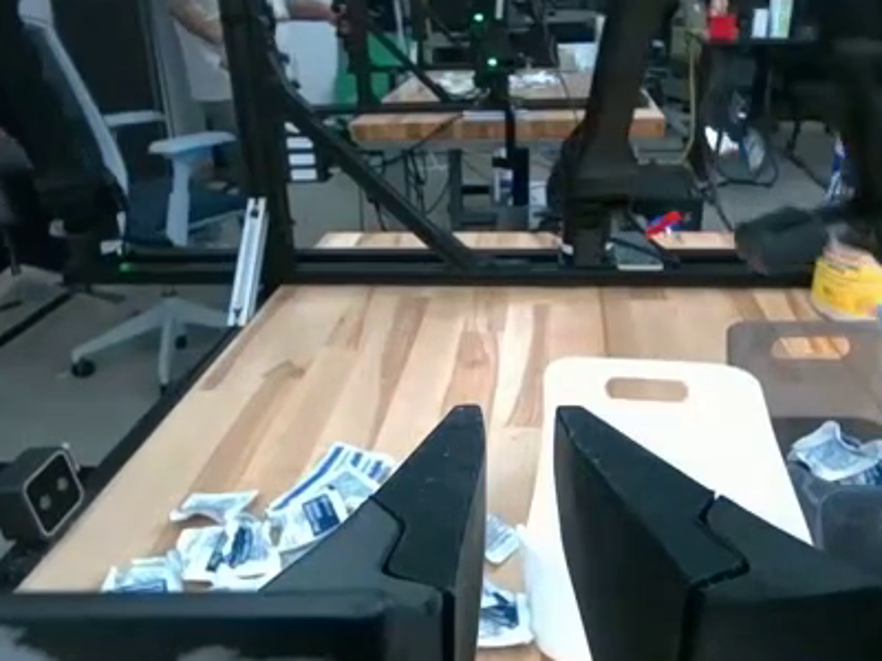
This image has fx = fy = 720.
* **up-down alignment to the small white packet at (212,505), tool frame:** Down 24.1 cm
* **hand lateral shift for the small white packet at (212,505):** Left 19.1 cm
